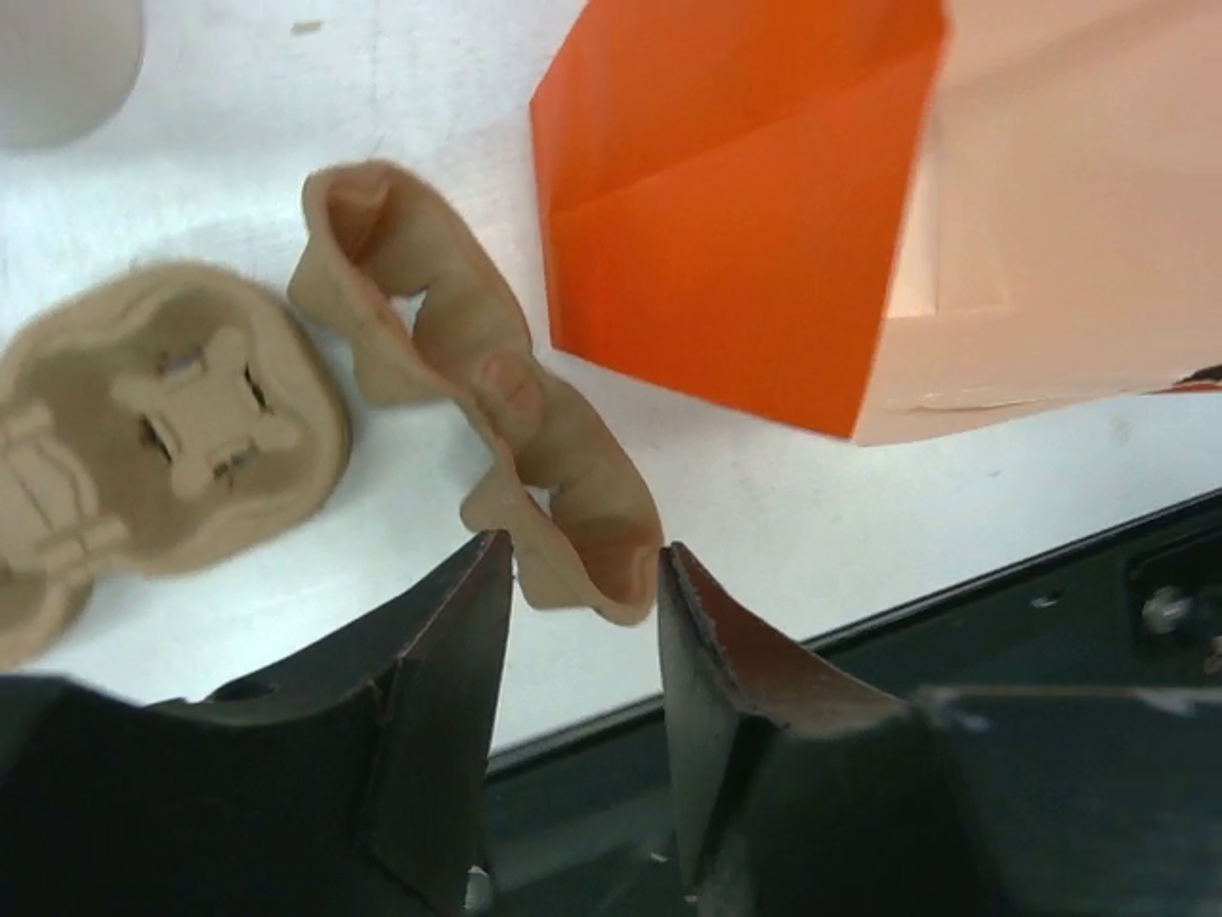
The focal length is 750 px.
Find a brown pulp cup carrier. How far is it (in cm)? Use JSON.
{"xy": [388, 237], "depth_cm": 31.6}
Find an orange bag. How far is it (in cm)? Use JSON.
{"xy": [728, 142], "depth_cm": 14.8}
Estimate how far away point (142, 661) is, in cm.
33.9
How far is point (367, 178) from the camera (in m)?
0.284
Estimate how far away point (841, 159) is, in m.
0.113
